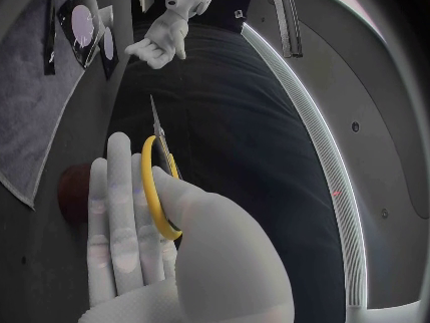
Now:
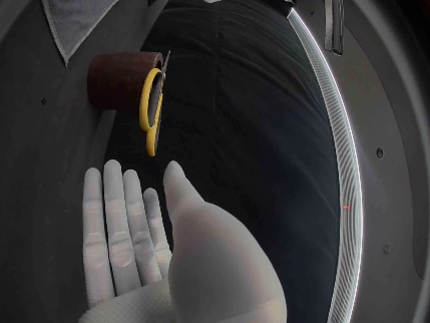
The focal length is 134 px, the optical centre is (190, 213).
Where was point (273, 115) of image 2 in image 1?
[248, 140]
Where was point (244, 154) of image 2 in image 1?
[228, 192]
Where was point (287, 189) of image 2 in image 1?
[277, 206]
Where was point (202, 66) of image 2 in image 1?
[172, 116]
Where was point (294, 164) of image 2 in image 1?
[278, 178]
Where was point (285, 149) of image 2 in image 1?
[267, 169]
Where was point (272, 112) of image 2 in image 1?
[247, 137]
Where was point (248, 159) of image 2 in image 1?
[233, 195]
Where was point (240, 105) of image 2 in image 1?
[215, 143]
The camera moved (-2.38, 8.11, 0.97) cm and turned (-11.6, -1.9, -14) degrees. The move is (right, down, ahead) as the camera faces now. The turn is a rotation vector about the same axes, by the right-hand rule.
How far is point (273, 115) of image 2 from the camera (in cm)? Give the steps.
Same point in image 1: (248, 140)
Lens distortion: too large to triangulate
Depth ≈ 73.0 cm
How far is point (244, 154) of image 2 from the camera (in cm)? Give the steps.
Same point in image 1: (228, 192)
Lens distortion: too large to triangulate
Depth ≈ 68.9 cm
